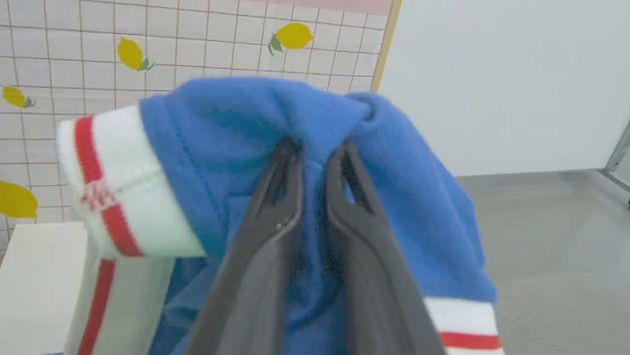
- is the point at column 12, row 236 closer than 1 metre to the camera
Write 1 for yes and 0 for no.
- 1
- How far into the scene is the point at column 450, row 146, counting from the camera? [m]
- around 1.366 metres
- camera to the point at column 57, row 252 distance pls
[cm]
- around 79.8 centimetres
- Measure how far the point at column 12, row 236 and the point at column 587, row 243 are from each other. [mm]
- around 1564 millimetres
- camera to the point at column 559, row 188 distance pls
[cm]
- around 169.1 centimetres
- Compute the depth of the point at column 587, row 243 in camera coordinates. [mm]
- around 1435 millimetres
